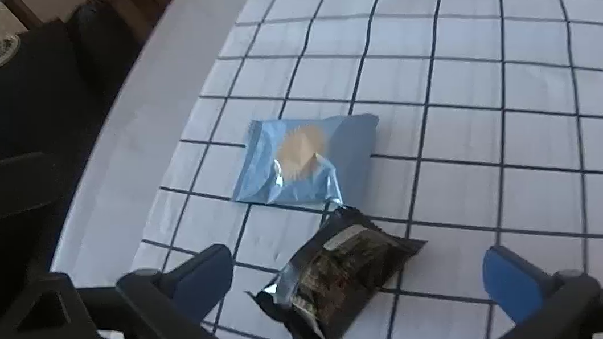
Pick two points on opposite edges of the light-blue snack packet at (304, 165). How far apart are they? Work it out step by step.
Real span ≈ 4.9 cm
Edges: (303, 202), (307, 119)
Span in pixels = √((307 - 303)² + (202 - 119)²) = 83 px
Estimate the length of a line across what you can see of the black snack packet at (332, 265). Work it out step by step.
Real span ≈ 4.1 cm
Edges: (308, 241), (368, 300)
Span in pixels = √((368 - 308)² + (300 - 241)²) = 84 px
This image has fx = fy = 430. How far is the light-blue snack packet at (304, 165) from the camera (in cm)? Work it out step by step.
Distance = focal length · real span / span in pixels = 430 · 4.9 / 83 = 25.4 cm
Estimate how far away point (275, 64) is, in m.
0.309
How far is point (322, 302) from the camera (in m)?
0.181
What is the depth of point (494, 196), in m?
0.223
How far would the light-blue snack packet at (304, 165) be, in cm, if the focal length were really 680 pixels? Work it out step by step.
Distance = focal length · real span / span in pixels = 680 · 4.9 / 83 = 40.1 cm
